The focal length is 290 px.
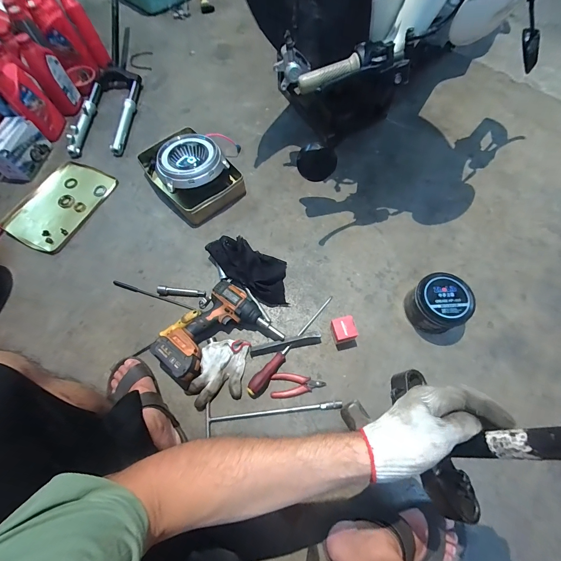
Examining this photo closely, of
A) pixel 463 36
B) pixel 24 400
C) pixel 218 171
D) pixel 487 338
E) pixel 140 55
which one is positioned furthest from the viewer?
pixel 140 55

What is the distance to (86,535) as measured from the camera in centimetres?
21.4

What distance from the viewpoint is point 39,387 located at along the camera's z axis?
28.6cm

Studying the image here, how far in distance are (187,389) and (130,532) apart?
1.432ft

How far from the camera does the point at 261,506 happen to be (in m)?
0.29

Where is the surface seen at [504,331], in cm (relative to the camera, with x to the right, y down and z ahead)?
(56.3, 12.8, 71.7)

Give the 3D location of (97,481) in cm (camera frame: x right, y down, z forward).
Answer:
(-16.1, 17.7, 25.2)

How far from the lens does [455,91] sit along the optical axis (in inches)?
43.41

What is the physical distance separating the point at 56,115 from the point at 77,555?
1328 mm

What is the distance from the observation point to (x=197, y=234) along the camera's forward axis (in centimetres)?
85.6

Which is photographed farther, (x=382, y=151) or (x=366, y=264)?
(x=382, y=151)

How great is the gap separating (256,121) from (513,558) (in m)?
1.31

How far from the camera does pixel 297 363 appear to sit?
2.257 ft

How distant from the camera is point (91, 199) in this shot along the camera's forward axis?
2.974 feet

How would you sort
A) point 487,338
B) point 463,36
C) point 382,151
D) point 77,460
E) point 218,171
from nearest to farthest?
1. point 77,460
2. point 463,36
3. point 487,338
4. point 218,171
5. point 382,151

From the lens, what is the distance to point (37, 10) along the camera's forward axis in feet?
3.30

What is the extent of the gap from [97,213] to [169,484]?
0.87 metres

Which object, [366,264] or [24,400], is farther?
[366,264]

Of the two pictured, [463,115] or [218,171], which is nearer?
[218,171]

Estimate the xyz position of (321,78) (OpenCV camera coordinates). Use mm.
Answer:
(82, -408, 577)

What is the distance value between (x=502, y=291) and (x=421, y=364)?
1.043 feet

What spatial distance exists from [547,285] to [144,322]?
3.493 feet

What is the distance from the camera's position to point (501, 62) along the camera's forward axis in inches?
49.85
